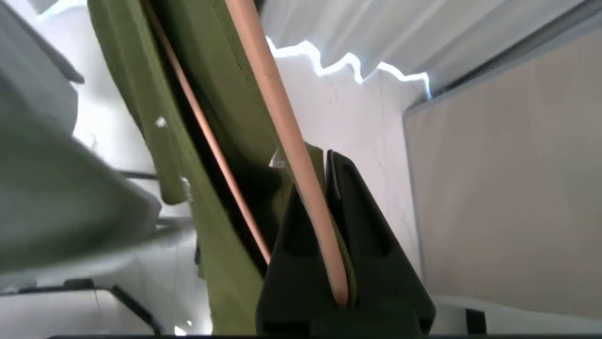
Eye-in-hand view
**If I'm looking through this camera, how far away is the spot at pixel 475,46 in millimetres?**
1230 mm

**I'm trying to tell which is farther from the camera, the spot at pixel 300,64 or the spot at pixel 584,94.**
the spot at pixel 300,64

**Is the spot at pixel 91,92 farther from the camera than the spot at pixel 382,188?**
no

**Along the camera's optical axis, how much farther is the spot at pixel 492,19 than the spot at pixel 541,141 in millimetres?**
171 mm

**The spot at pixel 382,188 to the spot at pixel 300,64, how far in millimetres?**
638 mm

